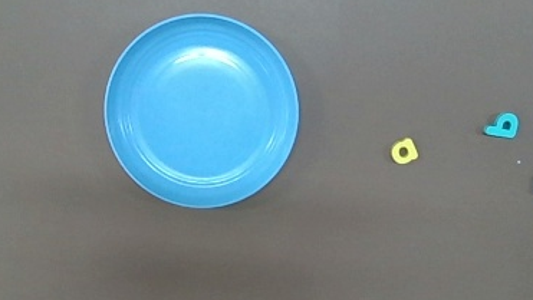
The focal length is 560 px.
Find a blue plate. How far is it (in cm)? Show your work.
Location: (201, 111)
Edge pixels: (104, 111), (299, 111)
Span in pixels = 299 - 104 = 195 px
Real span ~ 19.9 cm
Distance = focal length * real span / span in pixels = 560 * 19.9 / 195 = 57.1 cm
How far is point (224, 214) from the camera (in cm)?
61.3
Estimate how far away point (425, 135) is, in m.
0.590
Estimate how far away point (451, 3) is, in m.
0.562
